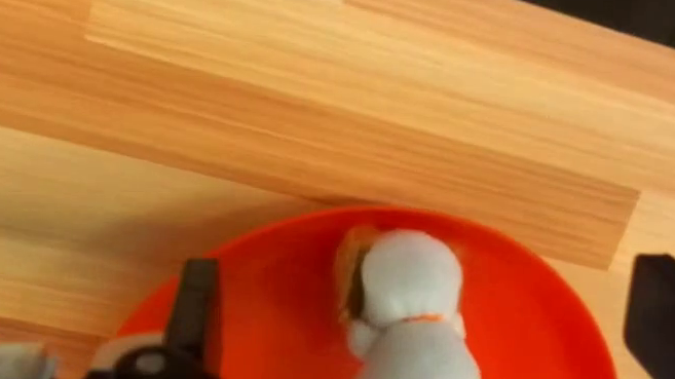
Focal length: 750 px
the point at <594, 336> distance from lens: 24.6 cm.
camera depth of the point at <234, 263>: 23.3 cm.
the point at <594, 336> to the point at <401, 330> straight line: 7.5 cm.
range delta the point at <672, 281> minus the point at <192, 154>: -8.1 cm.
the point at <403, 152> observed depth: 24.1 cm.
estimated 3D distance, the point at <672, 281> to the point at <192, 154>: 13.8 cm.
